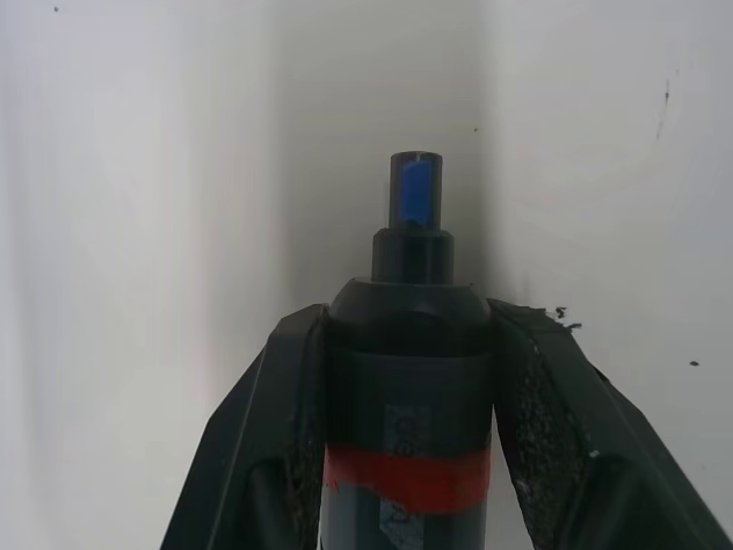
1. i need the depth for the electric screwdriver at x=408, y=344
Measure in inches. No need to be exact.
3 inches.
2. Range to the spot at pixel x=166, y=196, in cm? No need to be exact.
13 centimetres.
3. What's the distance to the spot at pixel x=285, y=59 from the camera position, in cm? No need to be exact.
12 centimetres.
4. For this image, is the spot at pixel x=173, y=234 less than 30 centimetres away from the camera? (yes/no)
Yes.
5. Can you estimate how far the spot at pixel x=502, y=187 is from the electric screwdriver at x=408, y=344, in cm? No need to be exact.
5 centimetres.
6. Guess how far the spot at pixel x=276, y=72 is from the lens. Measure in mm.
116 millimetres.
